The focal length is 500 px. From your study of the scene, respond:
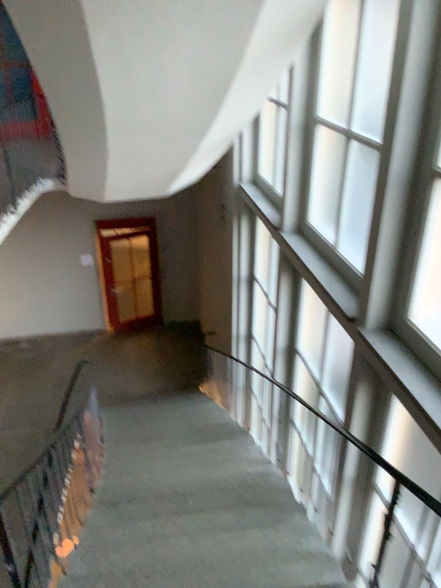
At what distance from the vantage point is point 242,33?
7.66 ft

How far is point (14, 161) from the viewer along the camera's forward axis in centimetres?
464

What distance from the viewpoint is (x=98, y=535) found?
3.56m

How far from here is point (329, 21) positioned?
3.25 meters

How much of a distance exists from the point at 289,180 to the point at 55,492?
2940 millimetres

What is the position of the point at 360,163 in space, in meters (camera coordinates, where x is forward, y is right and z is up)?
(3.33, 0.93, 0.87)

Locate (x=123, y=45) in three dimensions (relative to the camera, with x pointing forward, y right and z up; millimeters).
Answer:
(2367, -459, 1184)

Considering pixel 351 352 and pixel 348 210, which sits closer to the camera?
pixel 351 352

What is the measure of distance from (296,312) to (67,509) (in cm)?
272

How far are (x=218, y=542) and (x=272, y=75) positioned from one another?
2.99 metres

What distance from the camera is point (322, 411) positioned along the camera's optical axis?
4.54 m

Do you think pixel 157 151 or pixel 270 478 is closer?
pixel 157 151

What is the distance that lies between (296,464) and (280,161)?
2.61 m

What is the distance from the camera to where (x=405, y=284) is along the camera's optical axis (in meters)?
2.74

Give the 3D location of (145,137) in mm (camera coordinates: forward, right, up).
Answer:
(3685, -555, 1156)

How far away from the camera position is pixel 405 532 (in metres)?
3.06

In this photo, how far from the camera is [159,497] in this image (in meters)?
4.21

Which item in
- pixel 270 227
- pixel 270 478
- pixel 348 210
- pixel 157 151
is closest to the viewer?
pixel 348 210

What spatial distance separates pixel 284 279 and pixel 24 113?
108 inches

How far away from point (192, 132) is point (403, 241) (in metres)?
1.79

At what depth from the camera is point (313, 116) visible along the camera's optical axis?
396cm

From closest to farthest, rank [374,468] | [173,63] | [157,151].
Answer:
[173,63]
[374,468]
[157,151]

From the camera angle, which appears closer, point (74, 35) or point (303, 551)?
point (74, 35)
